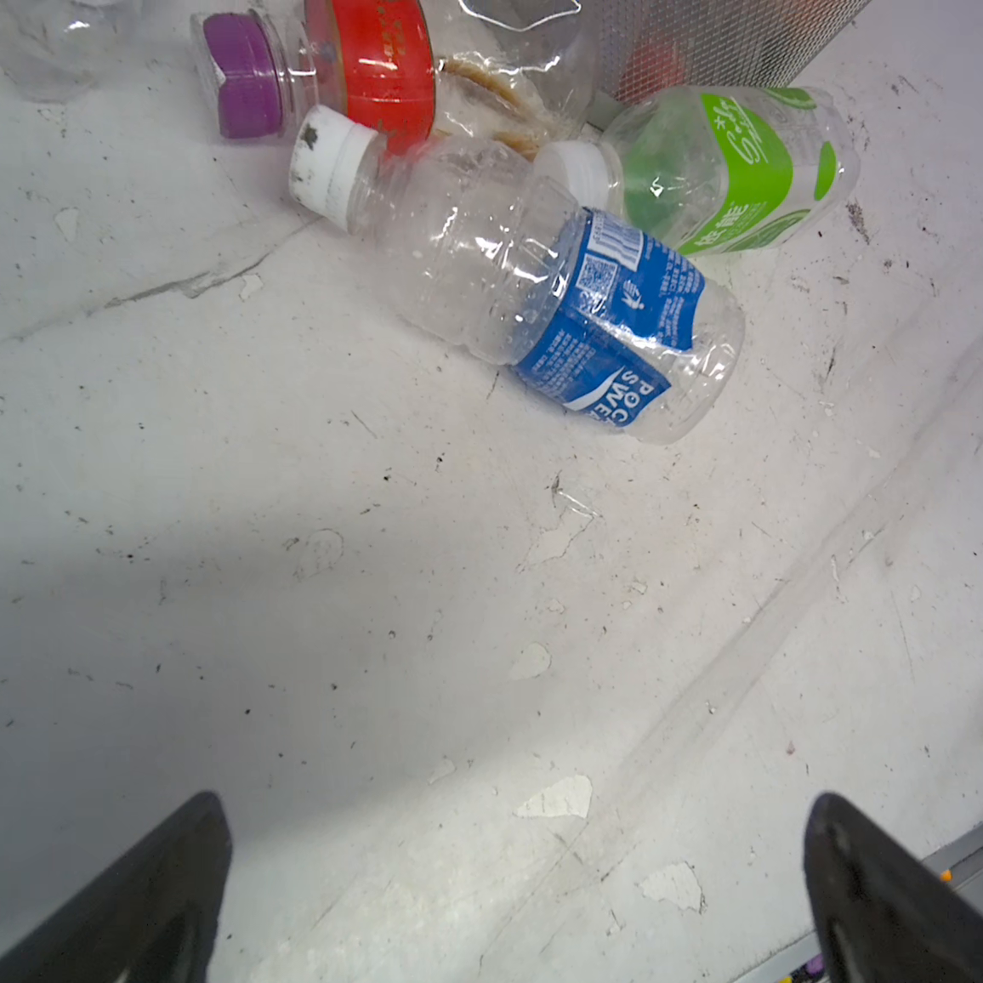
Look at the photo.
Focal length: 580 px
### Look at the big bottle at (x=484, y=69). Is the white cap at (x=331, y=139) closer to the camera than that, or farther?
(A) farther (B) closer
B

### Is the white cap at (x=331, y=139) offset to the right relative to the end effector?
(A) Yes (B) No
B

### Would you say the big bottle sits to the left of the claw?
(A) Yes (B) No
A

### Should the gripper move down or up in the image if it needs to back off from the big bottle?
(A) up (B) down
B

